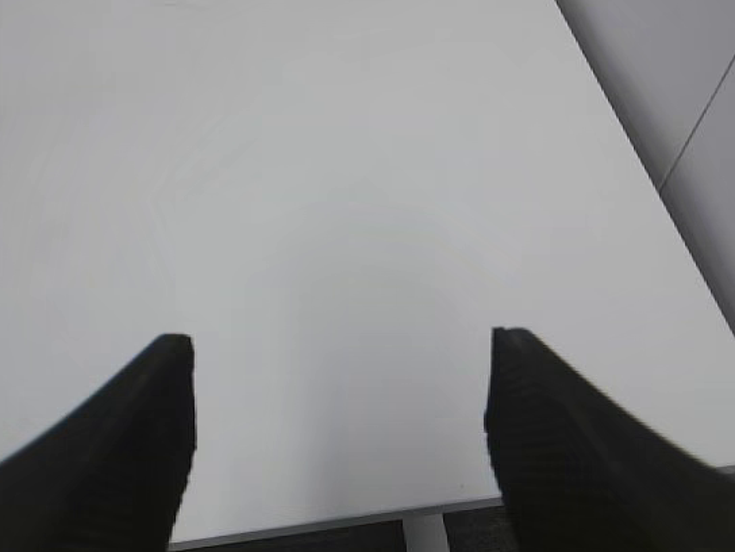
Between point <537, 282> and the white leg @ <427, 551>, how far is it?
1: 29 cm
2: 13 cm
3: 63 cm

3

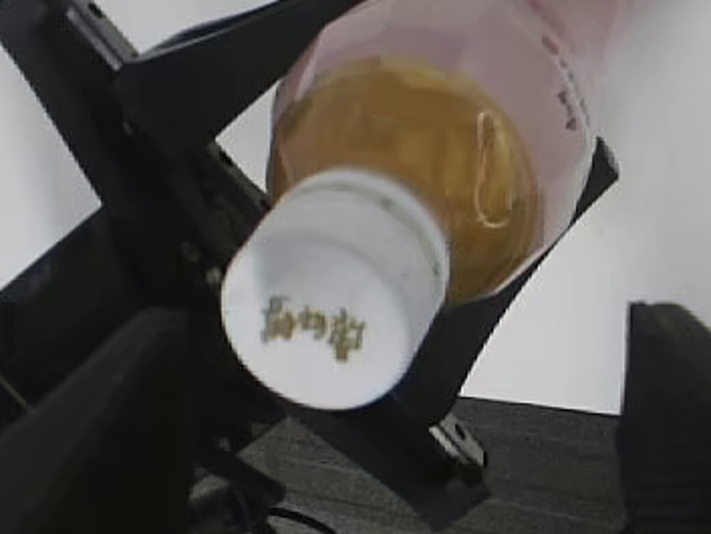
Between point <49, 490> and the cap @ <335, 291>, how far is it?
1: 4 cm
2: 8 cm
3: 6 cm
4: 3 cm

3

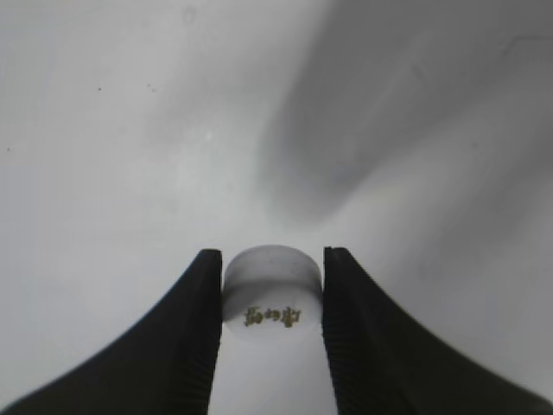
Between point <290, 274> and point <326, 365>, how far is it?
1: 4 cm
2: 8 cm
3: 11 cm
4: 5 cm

3

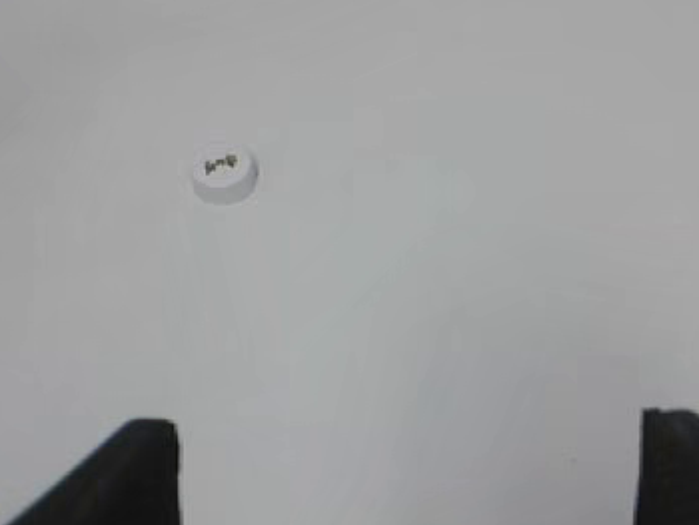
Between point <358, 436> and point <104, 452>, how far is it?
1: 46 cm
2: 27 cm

2

